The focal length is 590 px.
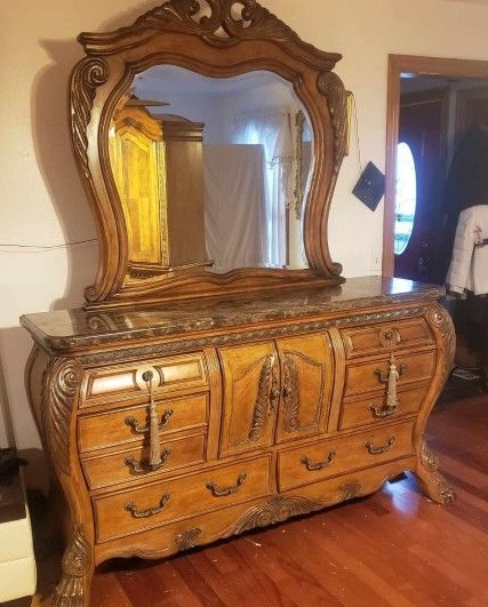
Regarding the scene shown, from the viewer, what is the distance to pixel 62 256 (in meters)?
2.25

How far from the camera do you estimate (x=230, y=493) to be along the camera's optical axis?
2087mm

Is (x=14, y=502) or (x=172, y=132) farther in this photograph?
(x=172, y=132)

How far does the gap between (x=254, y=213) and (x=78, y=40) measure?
897mm

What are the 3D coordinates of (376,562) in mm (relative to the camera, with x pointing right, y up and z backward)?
(471, -923, -2101)

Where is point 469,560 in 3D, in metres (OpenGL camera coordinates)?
(0.80, -0.92, -2.11)

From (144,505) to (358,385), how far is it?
0.91 m

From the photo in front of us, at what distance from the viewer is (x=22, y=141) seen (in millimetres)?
2131

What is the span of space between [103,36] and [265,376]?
127 cm

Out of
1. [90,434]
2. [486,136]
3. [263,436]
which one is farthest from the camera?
[486,136]

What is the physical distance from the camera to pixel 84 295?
2.14 m

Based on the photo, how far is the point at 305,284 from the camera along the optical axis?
249cm

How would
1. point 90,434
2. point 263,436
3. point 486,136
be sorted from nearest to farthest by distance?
point 90,434 < point 263,436 < point 486,136

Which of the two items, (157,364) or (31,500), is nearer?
(157,364)

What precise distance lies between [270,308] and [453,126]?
9.08 feet

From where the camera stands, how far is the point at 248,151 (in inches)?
92.6

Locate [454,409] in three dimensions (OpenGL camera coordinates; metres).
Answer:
(1.24, -0.63, -3.53)

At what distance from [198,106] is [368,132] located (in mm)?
978

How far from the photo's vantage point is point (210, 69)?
2207 mm

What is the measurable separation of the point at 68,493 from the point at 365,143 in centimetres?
203

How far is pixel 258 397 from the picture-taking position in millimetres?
2052

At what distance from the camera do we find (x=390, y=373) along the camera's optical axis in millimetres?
2294

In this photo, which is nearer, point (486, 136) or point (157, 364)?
point (157, 364)
